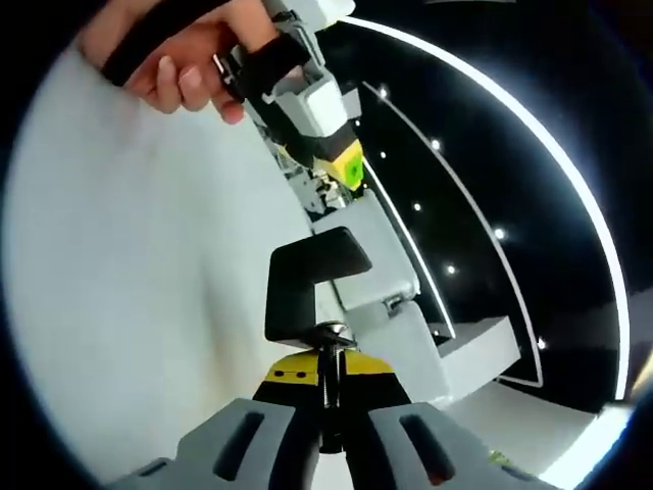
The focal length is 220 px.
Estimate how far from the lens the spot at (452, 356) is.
That's 88.5 inches.
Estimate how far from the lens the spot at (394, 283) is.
That's 27.4 inches.
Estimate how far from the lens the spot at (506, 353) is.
That's 81.9 inches.
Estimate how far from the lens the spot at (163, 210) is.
That's 3.6 inches.
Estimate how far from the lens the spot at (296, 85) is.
That's 3.6 inches.
